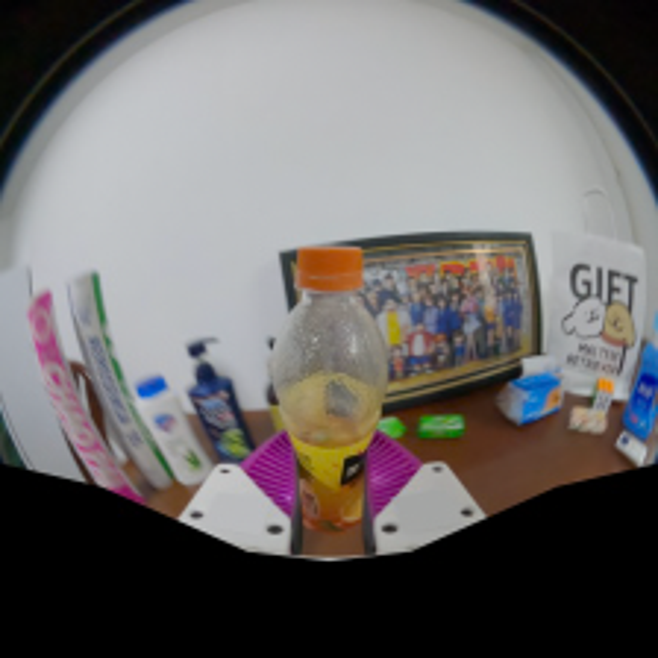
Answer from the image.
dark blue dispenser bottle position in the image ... (218,400)
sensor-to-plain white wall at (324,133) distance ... 0.460m
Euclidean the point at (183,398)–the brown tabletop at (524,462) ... 0.786m
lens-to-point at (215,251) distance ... 0.514m
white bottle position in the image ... (168,430)
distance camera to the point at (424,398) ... 0.508m
